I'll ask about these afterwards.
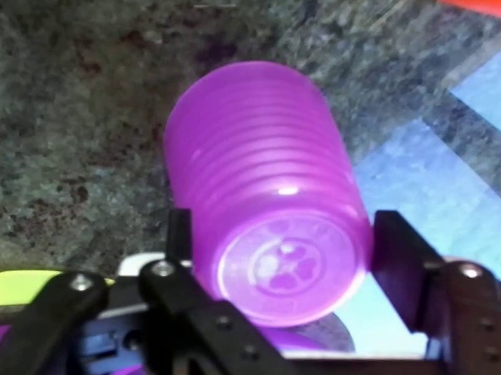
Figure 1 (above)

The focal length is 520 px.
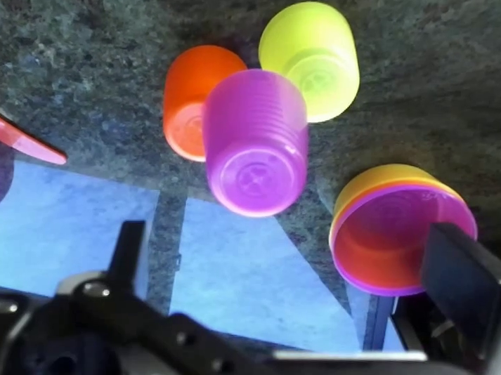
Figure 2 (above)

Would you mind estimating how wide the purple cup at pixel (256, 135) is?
63mm, roughly.
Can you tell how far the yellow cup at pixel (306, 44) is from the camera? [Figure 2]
350mm.
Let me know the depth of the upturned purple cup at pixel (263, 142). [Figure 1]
I'd say 162mm.
